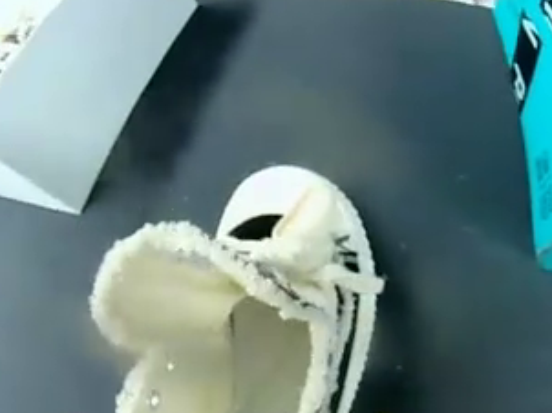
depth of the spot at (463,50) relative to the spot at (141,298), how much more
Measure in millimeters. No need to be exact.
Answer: 178 millimetres
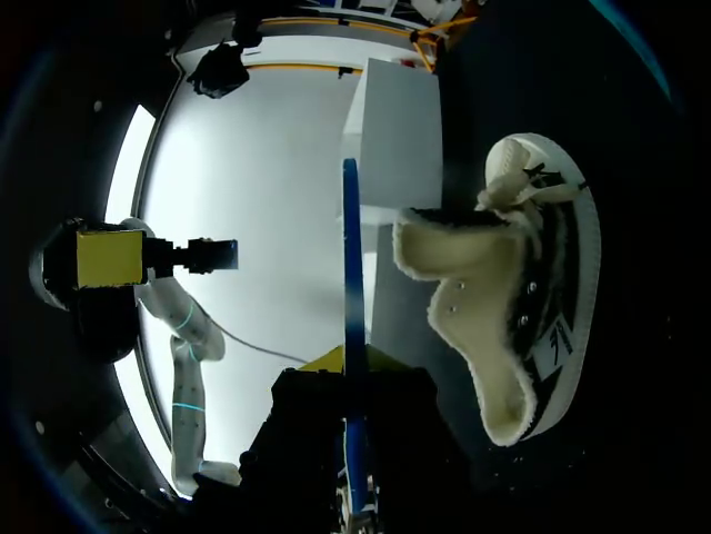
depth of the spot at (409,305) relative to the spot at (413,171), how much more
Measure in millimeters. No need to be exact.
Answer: 124 millimetres
